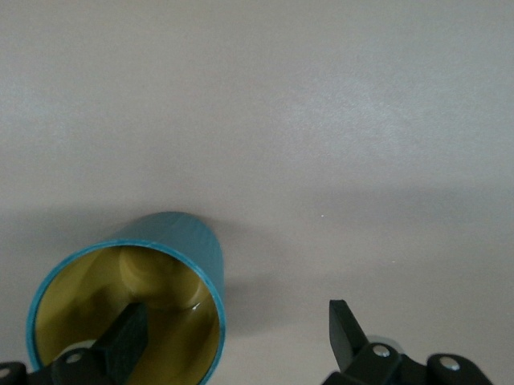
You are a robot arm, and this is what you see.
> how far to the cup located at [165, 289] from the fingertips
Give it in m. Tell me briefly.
0.076 m from the fingertips.
